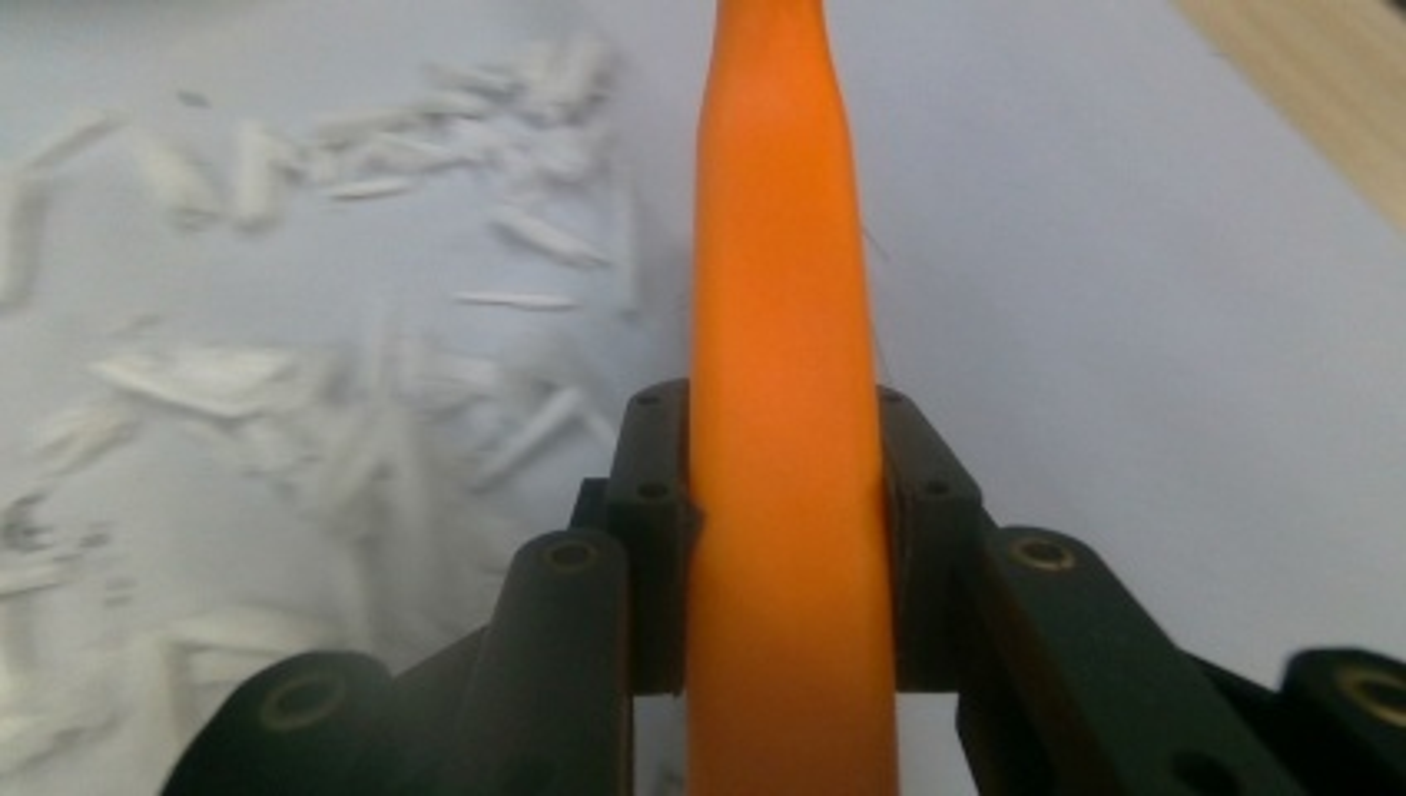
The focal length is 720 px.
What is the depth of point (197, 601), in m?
0.134
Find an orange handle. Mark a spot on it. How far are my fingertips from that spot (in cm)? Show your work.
Where the fingertips would meet: pixel (758, 439), depth ≈ 11.2 cm
Orange handle: pixel (787, 588), depth ≈ 7.6 cm
Ahead = object depth - fingertip depth = 7.6 - 11.2 = -3.6 cm
Right of the fingertips ≈ 0.0 cm
Down from the fingertips ≈ 1.4 cm
Distance = sqrt(ahead^2 + right^2 + down^2) = sqrt((-3.6)^2 + 0.0^2 + 1.4^2) = 3.9 cm
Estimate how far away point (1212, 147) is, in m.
0.189
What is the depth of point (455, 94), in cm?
17.7
